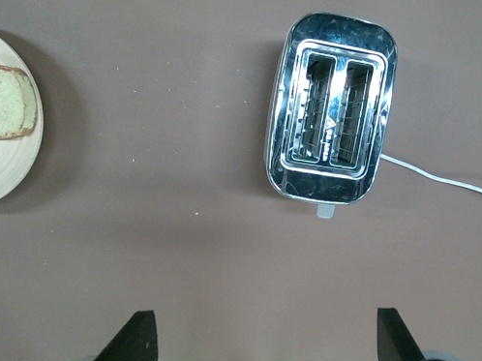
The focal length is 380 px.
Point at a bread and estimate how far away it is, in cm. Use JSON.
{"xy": [9, 105], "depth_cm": 58.7}
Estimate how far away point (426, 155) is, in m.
0.699
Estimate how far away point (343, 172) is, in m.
0.503
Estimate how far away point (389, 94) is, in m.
0.493
